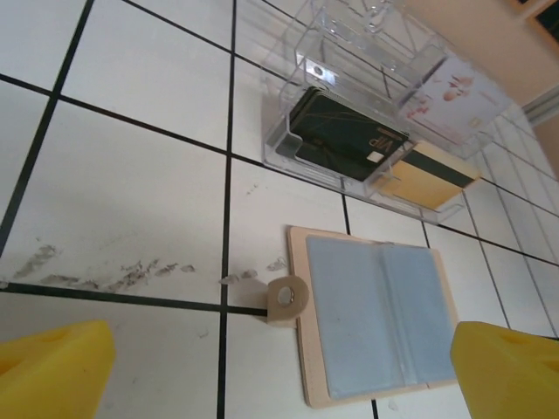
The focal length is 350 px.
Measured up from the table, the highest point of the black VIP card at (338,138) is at 5.3 cm.
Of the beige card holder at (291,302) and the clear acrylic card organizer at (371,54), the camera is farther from the clear acrylic card organizer.
